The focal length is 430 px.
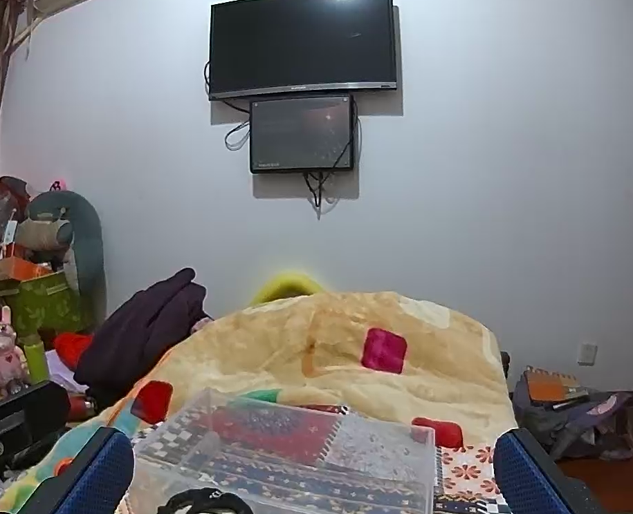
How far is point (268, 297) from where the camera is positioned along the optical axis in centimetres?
170.6

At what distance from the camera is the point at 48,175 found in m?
1.85

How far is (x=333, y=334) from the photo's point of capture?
84.6cm

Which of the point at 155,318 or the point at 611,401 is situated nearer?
the point at 155,318

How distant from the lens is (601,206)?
145.6 centimetres

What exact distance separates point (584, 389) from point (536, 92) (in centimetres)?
114.5

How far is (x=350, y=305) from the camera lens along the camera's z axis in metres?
0.91

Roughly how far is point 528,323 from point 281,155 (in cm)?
118.0

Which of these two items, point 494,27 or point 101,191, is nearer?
point 494,27

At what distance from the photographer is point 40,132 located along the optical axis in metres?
1.83

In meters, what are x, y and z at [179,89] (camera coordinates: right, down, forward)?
(-0.579, -0.737, 1.683)

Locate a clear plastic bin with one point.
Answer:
(297, 465)

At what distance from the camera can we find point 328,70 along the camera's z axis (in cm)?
149.3

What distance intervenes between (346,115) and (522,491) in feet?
5.05

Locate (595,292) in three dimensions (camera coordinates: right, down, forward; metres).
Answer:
(1.161, 0.110, 1.508)

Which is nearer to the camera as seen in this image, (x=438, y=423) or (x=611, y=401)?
(x=438, y=423)

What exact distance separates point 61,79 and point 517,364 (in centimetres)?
253.9

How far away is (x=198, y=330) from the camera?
3.174 feet
